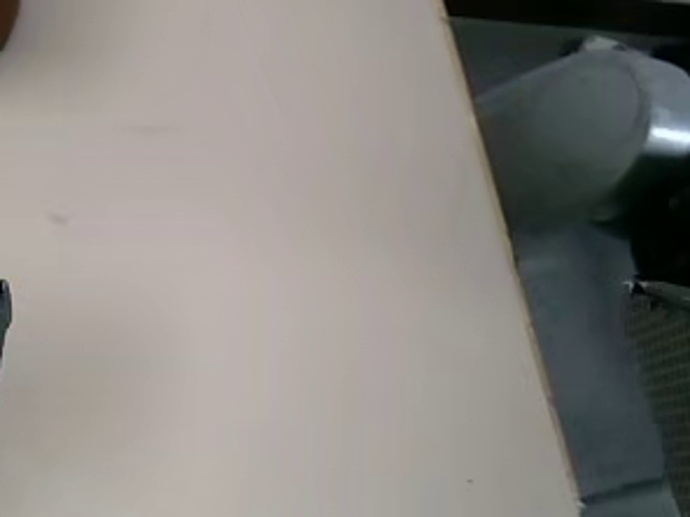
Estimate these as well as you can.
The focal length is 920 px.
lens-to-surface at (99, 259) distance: 250 mm
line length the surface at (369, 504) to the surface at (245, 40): 154 mm
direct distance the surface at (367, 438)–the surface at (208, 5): 152 mm
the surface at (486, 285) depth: 294 mm
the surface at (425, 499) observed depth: 254 mm
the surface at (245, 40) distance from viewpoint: 303 mm
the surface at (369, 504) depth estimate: 248 mm
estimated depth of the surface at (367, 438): 256 mm
